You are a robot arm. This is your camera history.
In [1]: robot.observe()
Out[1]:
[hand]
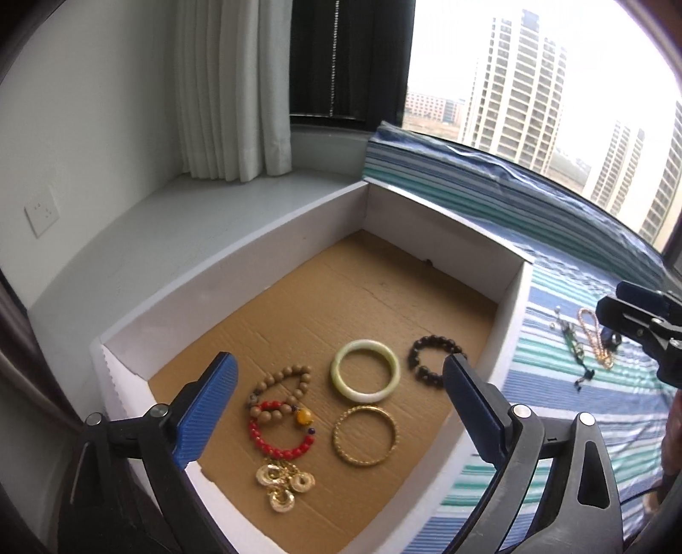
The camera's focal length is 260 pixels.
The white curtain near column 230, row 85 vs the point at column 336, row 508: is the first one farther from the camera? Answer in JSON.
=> {"result": true}
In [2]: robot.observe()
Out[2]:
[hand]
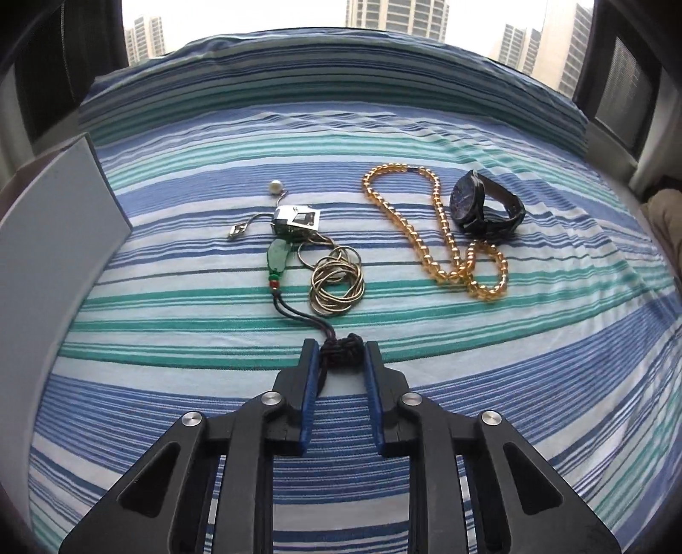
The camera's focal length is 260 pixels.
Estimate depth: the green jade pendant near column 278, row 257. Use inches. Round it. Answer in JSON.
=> {"result_in": 6}
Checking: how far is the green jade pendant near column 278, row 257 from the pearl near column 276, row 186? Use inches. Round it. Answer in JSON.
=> {"result_in": 3}
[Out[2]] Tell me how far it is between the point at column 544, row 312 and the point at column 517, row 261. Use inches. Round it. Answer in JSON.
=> {"result_in": 2}
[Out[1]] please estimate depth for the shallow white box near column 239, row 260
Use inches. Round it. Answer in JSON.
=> {"result_in": 12}
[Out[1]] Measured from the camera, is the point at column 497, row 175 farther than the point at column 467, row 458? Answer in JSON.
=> {"result": true}
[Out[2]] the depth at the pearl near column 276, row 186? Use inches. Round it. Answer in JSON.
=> {"result_in": 8}
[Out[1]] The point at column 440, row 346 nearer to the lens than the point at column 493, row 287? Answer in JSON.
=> {"result": true}
